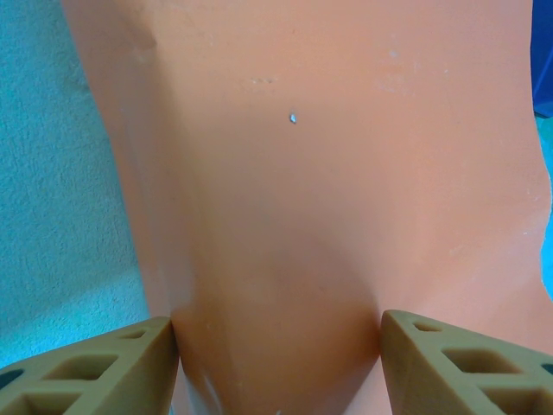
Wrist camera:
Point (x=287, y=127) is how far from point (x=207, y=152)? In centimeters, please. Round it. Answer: 2
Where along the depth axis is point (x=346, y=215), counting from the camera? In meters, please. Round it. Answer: 0.08
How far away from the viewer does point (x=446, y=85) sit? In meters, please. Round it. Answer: 0.10
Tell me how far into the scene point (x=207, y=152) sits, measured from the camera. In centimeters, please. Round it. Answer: 6
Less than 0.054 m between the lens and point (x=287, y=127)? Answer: No
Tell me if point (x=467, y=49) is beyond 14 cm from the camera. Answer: No
